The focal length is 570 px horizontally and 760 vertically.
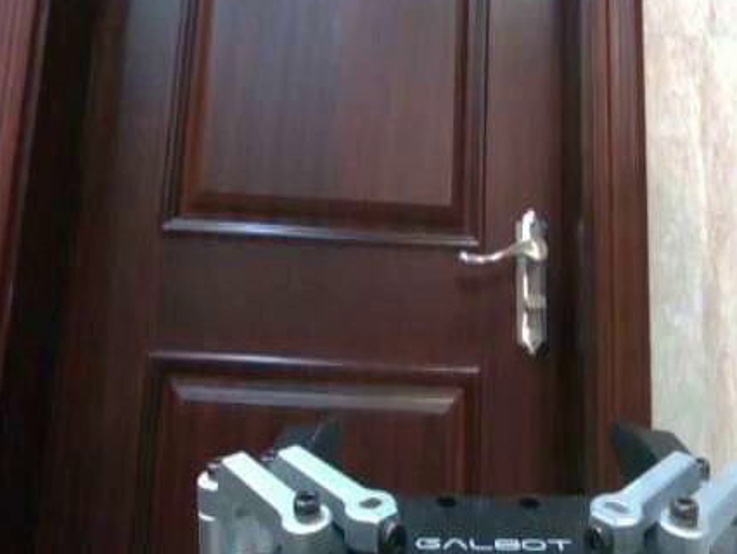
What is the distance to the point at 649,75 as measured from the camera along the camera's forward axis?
2.197ft

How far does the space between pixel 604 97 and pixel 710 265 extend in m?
0.203

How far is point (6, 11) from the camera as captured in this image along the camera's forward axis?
0.721m

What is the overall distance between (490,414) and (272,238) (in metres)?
0.344

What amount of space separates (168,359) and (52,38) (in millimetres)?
332

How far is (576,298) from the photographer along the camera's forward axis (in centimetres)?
68.7

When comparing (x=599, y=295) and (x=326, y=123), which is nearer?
(x=599, y=295)

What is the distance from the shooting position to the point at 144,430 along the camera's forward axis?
770 mm

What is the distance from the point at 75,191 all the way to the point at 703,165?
0.819m

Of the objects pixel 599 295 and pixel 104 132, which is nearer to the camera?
pixel 599 295

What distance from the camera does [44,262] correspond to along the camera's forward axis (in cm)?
74.9

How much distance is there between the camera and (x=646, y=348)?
0.616 metres

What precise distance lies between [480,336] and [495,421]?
87mm

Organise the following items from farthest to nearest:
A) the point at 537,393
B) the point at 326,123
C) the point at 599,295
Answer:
the point at 326,123 > the point at 537,393 > the point at 599,295

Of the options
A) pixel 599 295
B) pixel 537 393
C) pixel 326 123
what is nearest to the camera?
pixel 599 295

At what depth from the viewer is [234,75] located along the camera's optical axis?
0.816 meters

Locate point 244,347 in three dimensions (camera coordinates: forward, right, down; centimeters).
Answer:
(77.3, -15.9, 6.8)

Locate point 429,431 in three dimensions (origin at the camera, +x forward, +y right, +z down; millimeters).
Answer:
(742, 84, 153)

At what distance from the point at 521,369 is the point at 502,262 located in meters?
0.112

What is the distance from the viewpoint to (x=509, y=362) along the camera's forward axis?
74.3 cm

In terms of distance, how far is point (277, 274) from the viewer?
78.0 cm

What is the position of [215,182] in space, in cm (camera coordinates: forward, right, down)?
(80.0, -20.5, -9.8)
